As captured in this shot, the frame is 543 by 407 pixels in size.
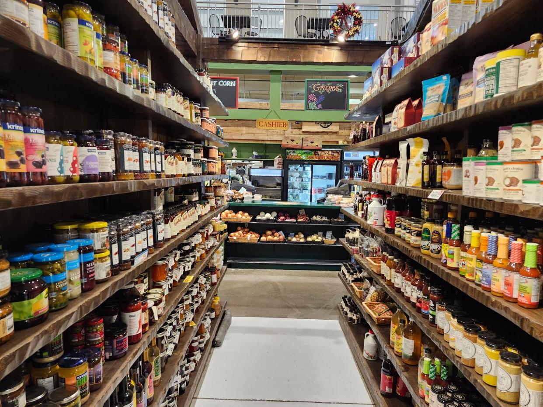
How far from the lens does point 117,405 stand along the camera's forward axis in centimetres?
148

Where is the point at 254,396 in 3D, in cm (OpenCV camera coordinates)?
(-14, 157, 276)

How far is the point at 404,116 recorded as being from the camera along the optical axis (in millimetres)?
2359

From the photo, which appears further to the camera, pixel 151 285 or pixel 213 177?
pixel 213 177

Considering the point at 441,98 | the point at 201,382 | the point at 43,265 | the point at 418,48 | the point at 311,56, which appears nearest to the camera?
the point at 43,265

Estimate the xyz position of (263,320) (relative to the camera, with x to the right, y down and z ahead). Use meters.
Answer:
(-0.09, 1.44, 4.18)

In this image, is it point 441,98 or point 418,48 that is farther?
point 418,48

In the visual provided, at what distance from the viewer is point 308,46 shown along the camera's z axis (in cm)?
566

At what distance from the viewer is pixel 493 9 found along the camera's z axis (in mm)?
1336

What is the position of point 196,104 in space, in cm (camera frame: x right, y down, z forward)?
(-67, -89, 305)

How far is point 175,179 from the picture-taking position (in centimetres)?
206

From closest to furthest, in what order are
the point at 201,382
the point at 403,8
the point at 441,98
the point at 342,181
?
1. the point at 441,98
2. the point at 201,382
3. the point at 342,181
4. the point at 403,8

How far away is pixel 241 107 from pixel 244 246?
332 cm

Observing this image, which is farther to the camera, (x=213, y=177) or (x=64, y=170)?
(x=213, y=177)

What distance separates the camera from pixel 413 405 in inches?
91.0

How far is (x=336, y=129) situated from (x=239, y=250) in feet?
12.1

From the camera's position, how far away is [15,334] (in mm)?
903

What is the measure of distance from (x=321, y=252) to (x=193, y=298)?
3.77 m

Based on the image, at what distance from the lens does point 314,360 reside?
3326mm

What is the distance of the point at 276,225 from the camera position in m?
6.43

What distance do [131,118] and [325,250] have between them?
4864mm

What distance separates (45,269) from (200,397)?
2.16 meters

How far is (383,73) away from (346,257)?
13.5 feet
